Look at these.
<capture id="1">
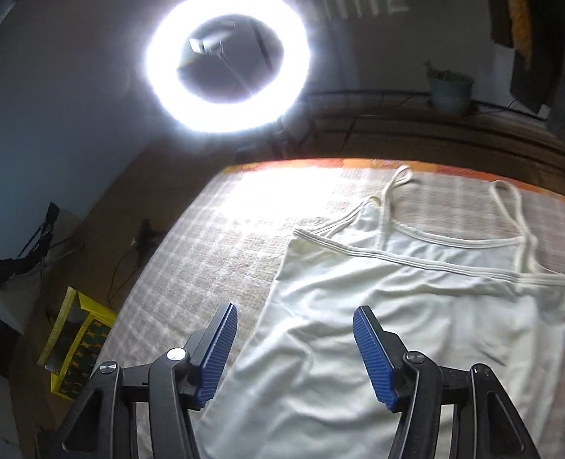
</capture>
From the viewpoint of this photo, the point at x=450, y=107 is 52 centimetres away.
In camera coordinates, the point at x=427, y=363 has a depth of 6 centimetres.
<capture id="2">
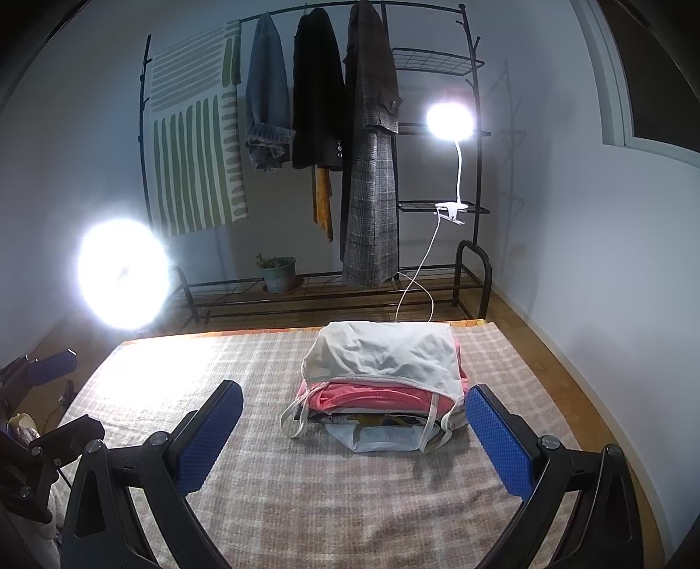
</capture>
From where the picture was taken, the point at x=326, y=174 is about 84 centimetres away.
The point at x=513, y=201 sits 118 centimetres from the camera.
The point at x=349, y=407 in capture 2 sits 39 centimetres from the camera.
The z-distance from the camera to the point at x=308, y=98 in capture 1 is 93 centimetres.
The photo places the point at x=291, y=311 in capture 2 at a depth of 135 centimetres.
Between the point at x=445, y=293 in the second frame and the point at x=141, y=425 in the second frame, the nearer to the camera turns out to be the point at x=141, y=425 in the second frame.
